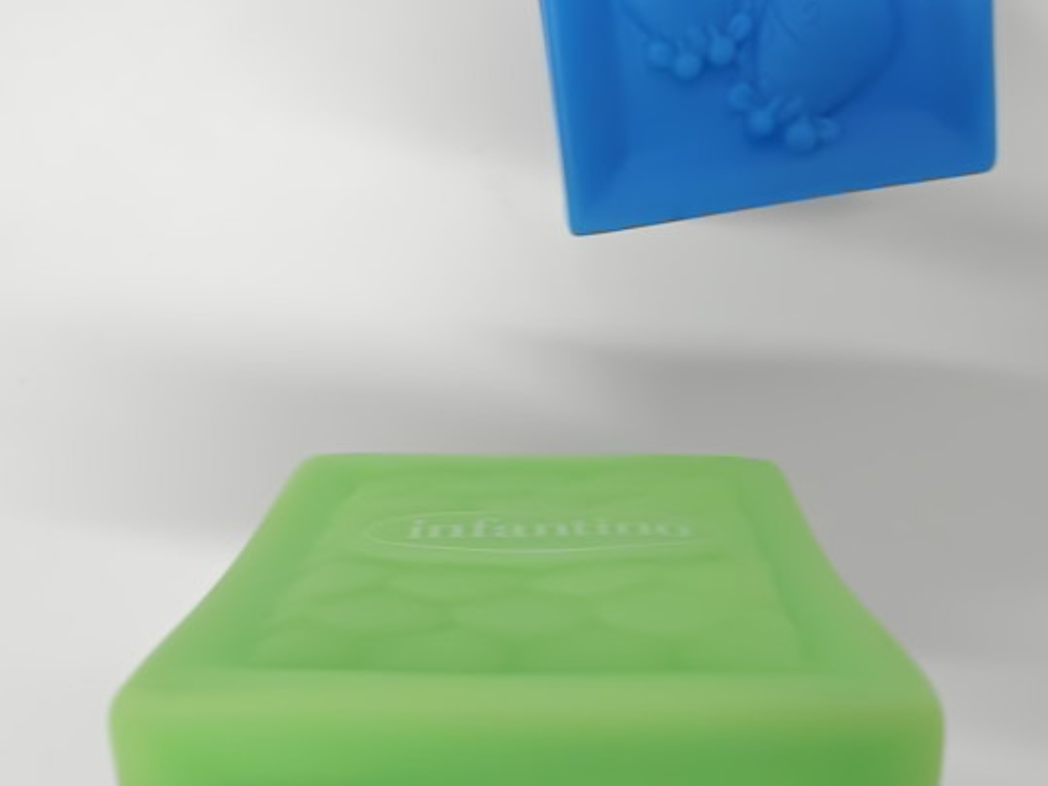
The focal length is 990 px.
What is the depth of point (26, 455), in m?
0.187
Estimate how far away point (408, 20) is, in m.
0.165
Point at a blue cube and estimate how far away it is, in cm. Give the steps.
Position in the image: (710, 98)
Edges: (557, 109), (994, 109)
Size in the image = 994 - 557 = 437 px
True size ≈ 5.3 cm
Distance from the camera = focal length · true size / size in the image = 990 · 5.3 / 437 = 12.0 cm
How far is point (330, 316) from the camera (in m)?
0.180
